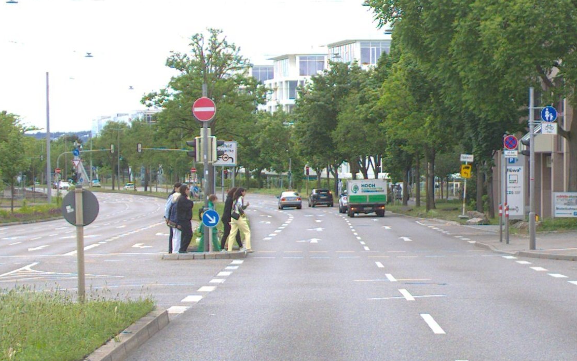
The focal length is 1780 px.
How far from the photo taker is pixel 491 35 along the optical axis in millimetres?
60491

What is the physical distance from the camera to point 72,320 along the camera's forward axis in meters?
16.8

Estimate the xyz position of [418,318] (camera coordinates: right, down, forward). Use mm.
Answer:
(1574, 1655, 21404)

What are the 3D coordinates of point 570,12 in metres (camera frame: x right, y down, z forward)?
(9.16, -5.42, 57.57)

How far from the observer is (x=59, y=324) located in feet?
50.1

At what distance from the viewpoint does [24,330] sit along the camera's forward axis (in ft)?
49.1

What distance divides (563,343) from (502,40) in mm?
41188

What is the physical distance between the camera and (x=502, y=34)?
58372 millimetres

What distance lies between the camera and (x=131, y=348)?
1543cm

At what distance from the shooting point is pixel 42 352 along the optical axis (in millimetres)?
13959

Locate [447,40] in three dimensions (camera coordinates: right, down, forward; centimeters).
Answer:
(553, -484, 6180)

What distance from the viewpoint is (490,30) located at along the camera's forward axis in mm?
60154

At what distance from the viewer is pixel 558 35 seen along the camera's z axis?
5773cm

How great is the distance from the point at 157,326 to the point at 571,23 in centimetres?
4154

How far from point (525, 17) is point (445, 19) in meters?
3.67
